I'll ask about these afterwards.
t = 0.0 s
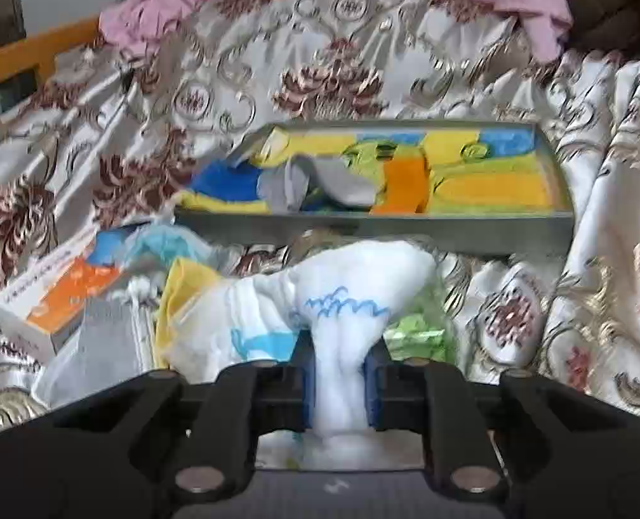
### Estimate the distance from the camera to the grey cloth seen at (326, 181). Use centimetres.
43.6 cm.

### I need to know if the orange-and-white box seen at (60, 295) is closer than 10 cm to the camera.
No.

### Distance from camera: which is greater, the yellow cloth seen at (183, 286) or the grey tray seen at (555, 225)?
The grey tray.

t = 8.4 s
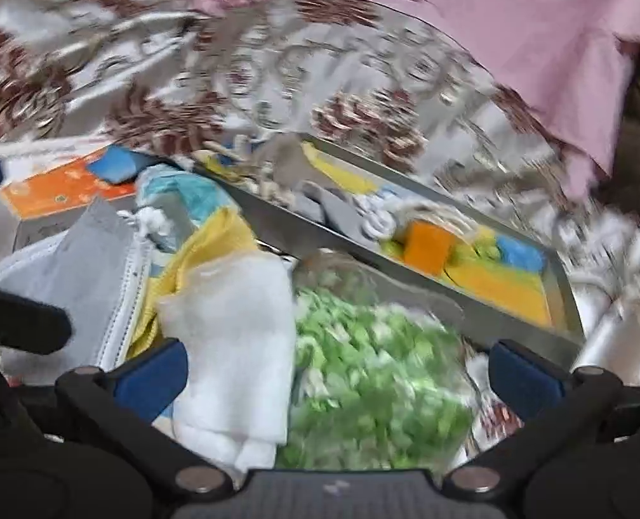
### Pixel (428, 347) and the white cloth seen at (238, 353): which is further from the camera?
Pixel (428, 347).

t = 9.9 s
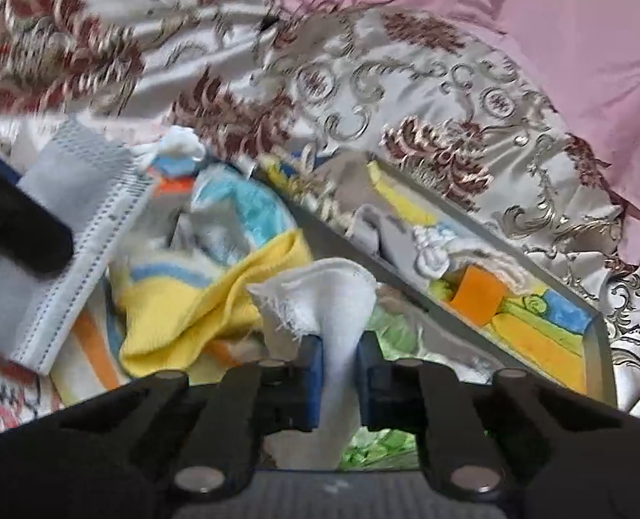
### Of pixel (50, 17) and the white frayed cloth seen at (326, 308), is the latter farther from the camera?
No.

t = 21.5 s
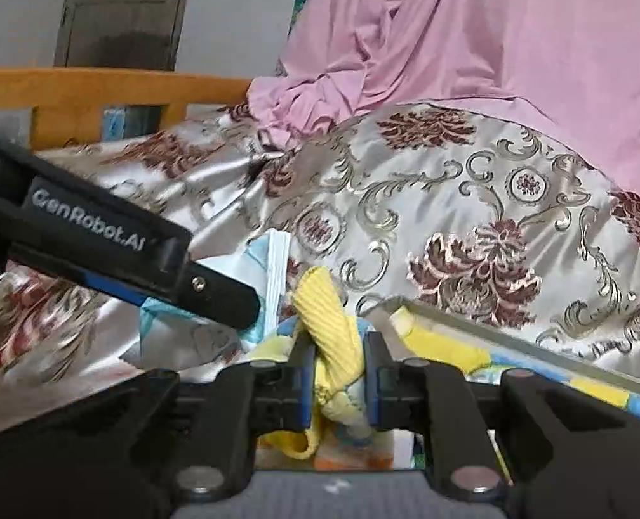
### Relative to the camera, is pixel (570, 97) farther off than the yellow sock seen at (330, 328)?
Yes.

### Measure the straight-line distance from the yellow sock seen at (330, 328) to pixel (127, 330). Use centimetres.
29.3 cm.

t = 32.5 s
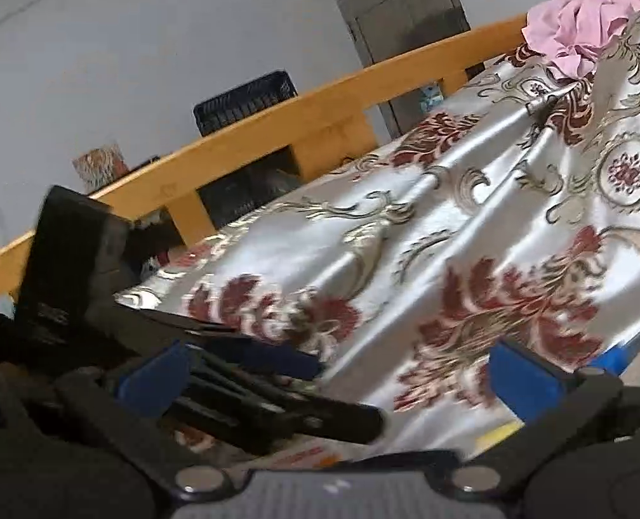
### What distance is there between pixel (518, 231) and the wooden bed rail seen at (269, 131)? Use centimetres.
37.1 cm.

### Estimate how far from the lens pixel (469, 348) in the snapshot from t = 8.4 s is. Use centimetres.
34.3 cm.

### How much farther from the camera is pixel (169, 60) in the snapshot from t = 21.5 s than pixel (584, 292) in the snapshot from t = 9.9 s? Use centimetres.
98.9 cm.

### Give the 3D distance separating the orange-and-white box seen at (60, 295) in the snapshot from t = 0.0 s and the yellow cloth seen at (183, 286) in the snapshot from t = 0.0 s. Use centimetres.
13.9 cm.

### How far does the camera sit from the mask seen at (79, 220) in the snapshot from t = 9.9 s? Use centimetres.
14.7 cm.

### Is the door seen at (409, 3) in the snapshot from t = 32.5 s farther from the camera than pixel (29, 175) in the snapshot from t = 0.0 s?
Yes.

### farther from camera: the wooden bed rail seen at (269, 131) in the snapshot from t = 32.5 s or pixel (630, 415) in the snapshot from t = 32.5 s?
The wooden bed rail seen at (269, 131) in the snapshot from t = 32.5 s.

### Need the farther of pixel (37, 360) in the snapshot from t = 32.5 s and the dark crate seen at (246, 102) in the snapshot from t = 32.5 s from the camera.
The dark crate seen at (246, 102) in the snapshot from t = 32.5 s.

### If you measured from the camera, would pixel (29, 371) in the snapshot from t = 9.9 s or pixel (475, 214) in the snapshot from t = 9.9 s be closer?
Pixel (29, 371) in the snapshot from t = 9.9 s.

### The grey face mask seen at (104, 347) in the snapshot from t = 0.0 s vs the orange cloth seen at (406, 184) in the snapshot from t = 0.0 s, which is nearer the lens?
The grey face mask.

